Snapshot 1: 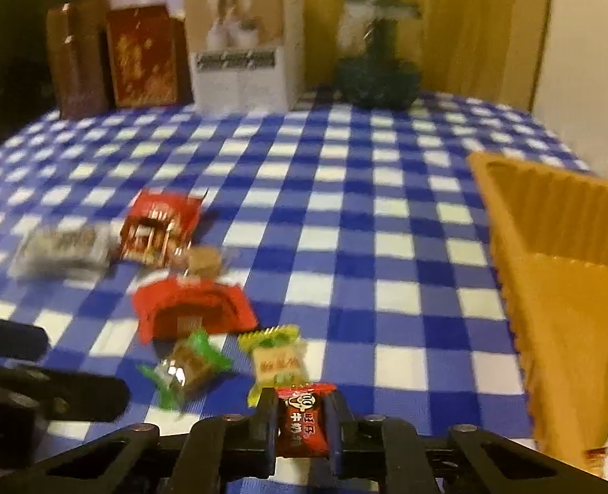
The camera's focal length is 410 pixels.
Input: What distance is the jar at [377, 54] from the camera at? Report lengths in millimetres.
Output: 516 millimeters
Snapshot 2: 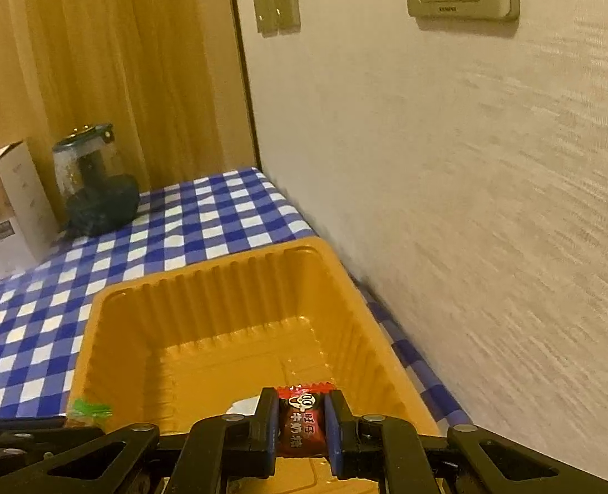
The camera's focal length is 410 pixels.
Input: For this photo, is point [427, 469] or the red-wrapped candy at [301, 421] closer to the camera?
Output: Point [427, 469]
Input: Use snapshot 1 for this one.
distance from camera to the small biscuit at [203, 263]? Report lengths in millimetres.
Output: 264 millimeters
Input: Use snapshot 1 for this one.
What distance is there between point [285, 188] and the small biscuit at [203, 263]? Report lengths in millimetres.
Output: 130 millimeters
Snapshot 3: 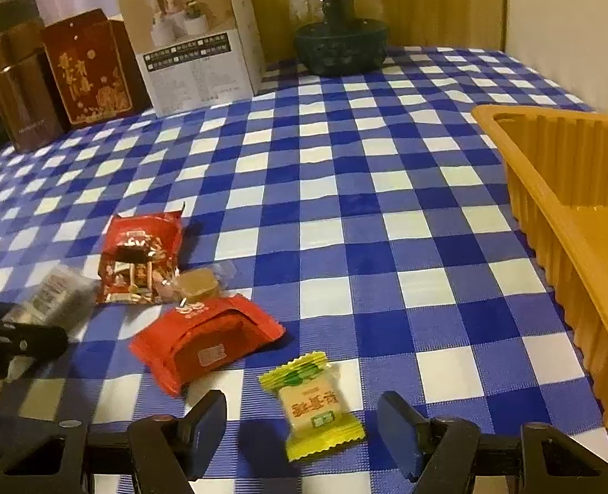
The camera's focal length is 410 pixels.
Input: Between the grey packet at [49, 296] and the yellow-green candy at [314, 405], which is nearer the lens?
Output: The yellow-green candy
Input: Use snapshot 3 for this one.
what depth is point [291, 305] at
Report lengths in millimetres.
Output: 222 millimeters
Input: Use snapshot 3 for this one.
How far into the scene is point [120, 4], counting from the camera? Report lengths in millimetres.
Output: 405 millimeters
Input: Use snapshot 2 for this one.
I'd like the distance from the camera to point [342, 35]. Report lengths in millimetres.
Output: 319 millimeters
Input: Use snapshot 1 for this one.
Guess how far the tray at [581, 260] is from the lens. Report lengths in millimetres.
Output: 284 millimeters
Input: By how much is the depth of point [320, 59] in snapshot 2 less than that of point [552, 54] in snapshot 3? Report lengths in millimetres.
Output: 86 millimeters
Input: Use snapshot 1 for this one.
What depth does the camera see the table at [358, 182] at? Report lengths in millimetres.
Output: 378 millimeters
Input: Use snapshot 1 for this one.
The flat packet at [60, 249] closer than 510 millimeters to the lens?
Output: Yes
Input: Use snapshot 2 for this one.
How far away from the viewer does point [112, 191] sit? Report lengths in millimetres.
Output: 597 millimeters
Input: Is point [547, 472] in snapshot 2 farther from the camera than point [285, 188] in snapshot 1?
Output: No
